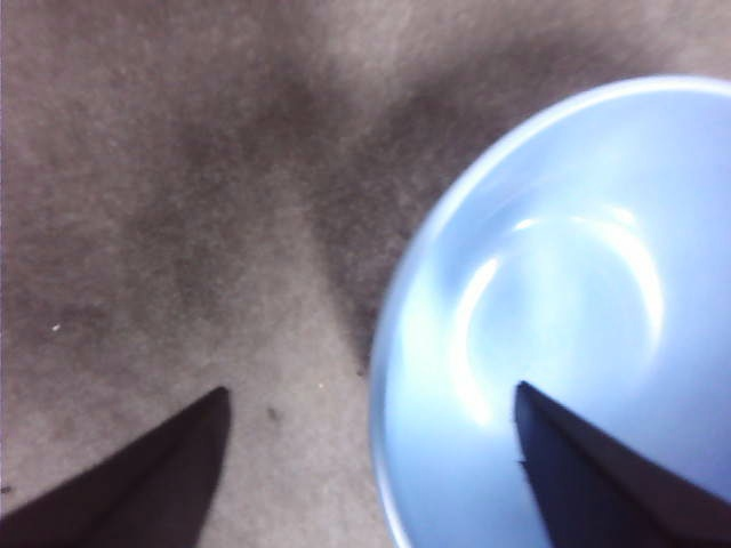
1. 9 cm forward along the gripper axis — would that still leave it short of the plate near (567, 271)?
No
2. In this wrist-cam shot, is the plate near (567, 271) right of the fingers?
Yes
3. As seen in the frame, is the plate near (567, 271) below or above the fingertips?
Above
